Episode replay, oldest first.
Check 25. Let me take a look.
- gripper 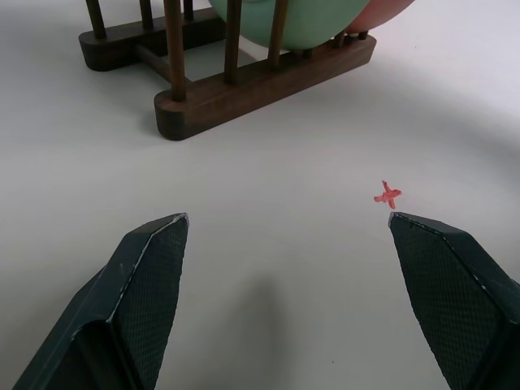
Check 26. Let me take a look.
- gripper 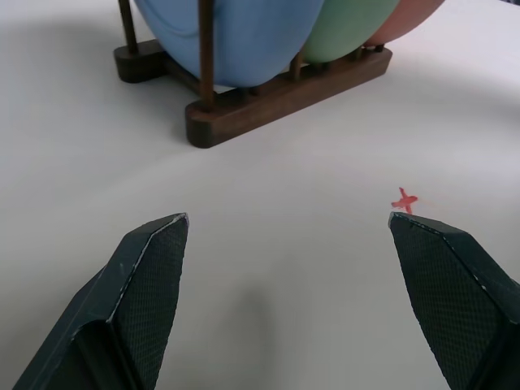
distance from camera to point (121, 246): 72 mm
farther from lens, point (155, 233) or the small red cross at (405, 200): The small red cross at (405, 200)
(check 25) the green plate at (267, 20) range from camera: 204 mm
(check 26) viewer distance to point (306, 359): 116 mm
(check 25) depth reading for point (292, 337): 117 mm
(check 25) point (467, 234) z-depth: 75 mm
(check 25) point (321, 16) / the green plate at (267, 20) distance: 34 mm
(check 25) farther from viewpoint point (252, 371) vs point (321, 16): Point (321, 16)
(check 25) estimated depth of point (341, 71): 268 mm
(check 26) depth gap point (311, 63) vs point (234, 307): 116 mm
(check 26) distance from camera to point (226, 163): 191 mm
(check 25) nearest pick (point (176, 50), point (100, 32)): Point (176, 50)
